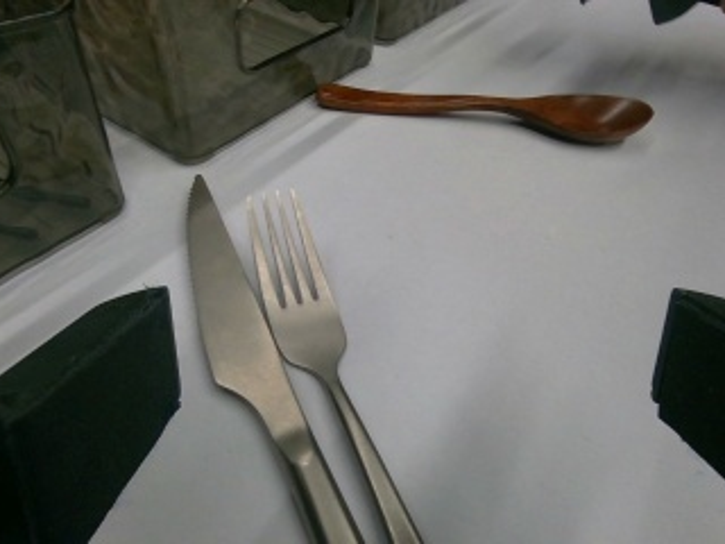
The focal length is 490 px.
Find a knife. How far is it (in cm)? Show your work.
Pixel: (250, 375)
Endpoints: (219, 384), (280, 358)
Size in the image = √((280 − 219)² + (384 − 358)²) = 66 px
True size ≈ 2.0 cm
Depth = focal length × true size ÷ size in the image = 490 × 2.0 ÷ 66 = 14.8 cm
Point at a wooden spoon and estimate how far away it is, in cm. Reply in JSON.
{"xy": [585, 119], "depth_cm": 26.3}
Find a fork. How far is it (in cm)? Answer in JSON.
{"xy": [300, 304], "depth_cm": 17.9}
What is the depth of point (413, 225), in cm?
21.2
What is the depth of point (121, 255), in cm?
18.3
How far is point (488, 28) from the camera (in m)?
0.36
